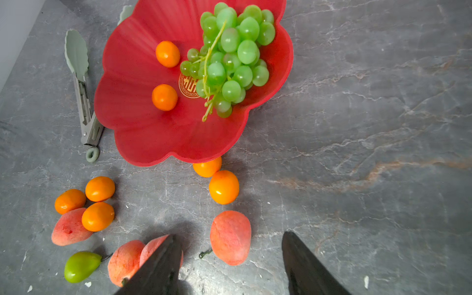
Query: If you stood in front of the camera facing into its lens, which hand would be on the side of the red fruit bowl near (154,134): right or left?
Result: Right.
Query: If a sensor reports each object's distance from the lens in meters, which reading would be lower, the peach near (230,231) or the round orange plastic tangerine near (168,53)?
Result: The peach.
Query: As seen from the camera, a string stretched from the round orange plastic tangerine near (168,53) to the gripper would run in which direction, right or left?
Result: Right.
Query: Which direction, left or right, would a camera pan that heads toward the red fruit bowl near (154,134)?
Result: Left.
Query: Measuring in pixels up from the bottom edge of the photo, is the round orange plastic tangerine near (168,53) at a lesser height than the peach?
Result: No.
